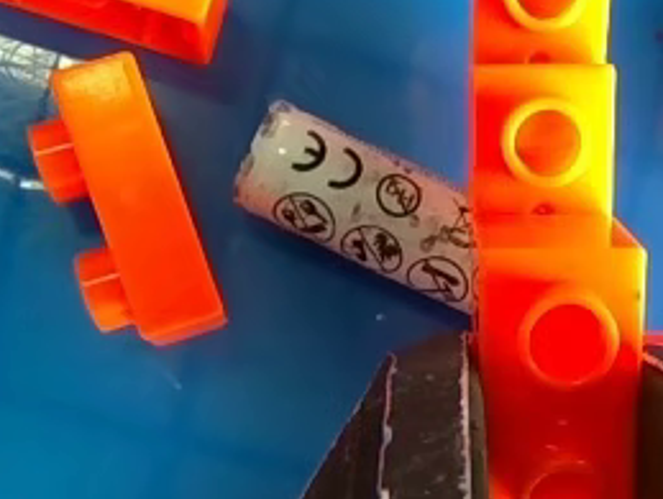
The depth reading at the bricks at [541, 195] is 0.11 metres.
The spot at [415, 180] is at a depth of 0.12 metres.
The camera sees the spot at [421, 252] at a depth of 0.12 metres.
